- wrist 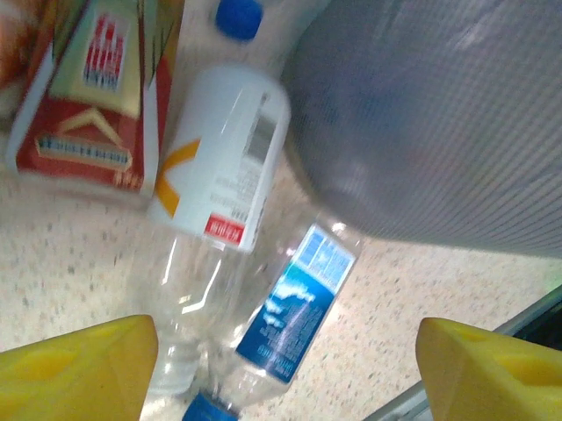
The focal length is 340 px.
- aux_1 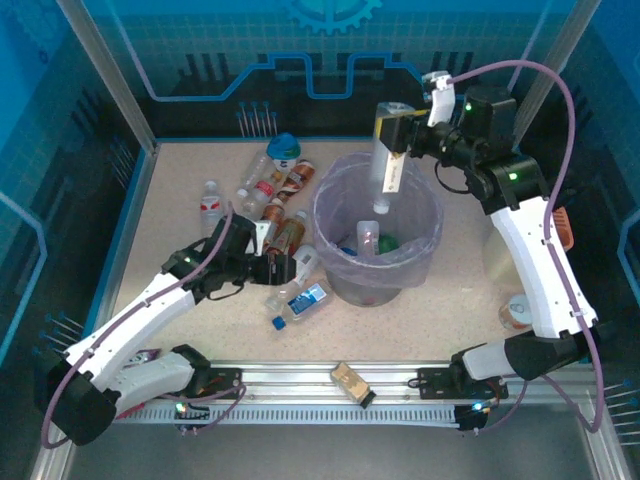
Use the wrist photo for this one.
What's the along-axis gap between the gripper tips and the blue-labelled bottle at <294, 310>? Roughly 8.7 centimeters.
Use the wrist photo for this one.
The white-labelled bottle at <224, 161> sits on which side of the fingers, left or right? Left.
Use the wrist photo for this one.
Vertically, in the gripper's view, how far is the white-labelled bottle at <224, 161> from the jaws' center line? 1.3 centimeters up.
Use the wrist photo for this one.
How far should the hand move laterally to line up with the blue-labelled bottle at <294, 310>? 0.5 centimeters right.
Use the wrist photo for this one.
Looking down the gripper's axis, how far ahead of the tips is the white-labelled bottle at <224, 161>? Roughly 10.6 centimeters.
